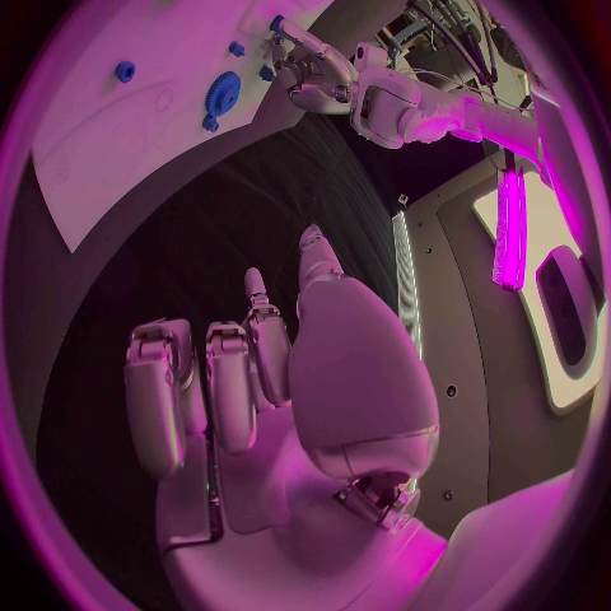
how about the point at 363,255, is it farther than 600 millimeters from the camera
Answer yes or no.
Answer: yes
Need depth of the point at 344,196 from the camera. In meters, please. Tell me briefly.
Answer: The range from the camera to the point at 344,196 is 1.419 meters.
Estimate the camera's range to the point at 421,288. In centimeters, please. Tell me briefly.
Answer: Looking through the camera, the point at 421,288 is about 154.6 centimeters away.
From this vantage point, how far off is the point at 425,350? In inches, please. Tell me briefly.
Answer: The estimated depth of the point at 425,350 from the camera is 48.6 inches.
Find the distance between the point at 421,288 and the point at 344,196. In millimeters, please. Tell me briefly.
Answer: The real-world distance between the point at 421,288 and the point at 344,196 is approximately 1103 millimeters.
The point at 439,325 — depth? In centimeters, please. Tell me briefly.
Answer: The z-distance from the camera to the point at 439,325 is 122.0 centimeters.
